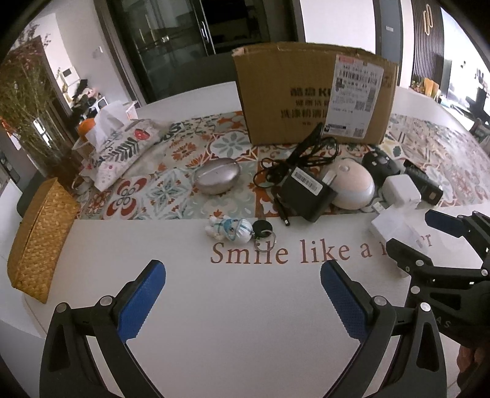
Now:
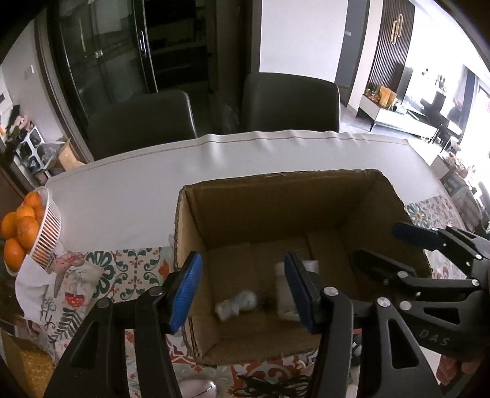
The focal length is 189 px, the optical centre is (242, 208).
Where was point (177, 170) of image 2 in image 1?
hidden
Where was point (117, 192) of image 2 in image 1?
[191, 101]
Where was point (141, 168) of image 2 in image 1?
[211, 91]
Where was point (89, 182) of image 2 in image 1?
[167, 103]
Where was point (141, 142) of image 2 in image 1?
[211, 83]
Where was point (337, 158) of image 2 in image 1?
hidden
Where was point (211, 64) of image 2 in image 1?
hidden
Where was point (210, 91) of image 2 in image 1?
hidden
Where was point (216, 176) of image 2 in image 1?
hidden
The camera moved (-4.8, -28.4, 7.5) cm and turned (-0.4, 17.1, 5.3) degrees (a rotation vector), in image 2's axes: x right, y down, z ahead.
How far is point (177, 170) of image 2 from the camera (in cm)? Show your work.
Match in image 1: hidden, so can't triangulate
Depth: about 39.9 cm
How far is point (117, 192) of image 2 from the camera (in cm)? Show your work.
Match in image 1: (191, 101)
Lens distortion: too large to triangulate
Depth: about 36.5 cm
